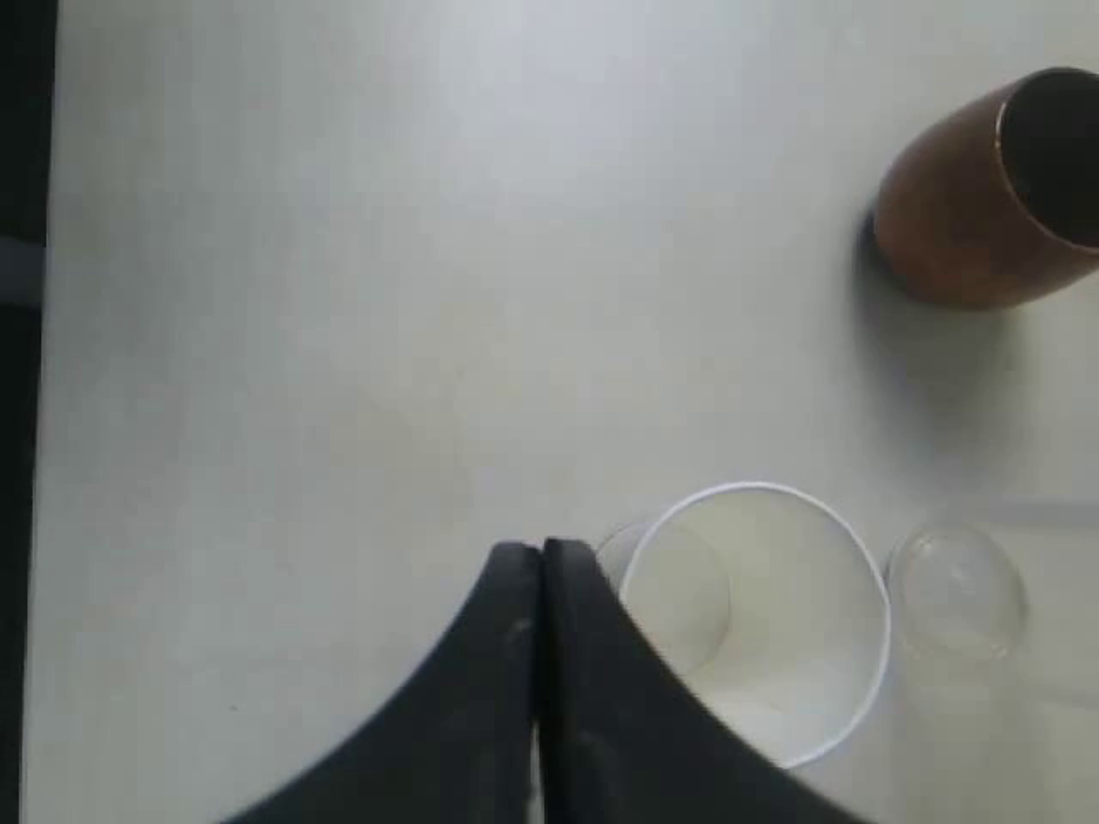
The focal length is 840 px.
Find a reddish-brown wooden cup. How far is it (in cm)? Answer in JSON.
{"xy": [988, 191], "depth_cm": 27.8}
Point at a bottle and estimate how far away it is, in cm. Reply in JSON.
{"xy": [957, 593], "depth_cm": 32.5}
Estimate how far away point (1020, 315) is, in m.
0.36
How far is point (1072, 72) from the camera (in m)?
0.28
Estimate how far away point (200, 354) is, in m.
0.29
